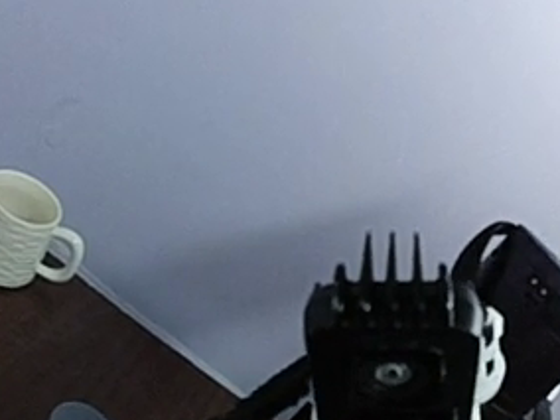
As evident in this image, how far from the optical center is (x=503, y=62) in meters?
0.664

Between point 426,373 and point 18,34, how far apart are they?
2.513 ft

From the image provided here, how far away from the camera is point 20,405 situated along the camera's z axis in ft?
1.812

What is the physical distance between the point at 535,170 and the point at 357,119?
0.201 m

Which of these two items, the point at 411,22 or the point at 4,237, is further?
the point at 411,22

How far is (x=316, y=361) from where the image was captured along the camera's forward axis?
13.5cm

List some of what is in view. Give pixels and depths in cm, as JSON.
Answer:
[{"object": "cream mug", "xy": [14, 227], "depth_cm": 62.6}]

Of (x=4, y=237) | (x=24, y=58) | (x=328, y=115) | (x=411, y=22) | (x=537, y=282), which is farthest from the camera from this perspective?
(x=24, y=58)

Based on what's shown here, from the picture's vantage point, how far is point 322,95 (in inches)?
28.05

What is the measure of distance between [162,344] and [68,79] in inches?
13.18

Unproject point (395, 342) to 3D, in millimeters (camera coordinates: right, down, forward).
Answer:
(23, 26, 129)

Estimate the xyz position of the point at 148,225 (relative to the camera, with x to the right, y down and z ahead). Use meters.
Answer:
(-0.159, 0.018, 0.795)

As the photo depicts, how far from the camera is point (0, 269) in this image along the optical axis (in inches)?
25.37

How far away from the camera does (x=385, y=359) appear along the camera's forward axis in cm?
13.3

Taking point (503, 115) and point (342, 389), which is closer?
point (342, 389)

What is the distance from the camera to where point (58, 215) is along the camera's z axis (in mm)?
677

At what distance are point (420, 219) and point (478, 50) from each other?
19.7cm

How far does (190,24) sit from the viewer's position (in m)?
0.721
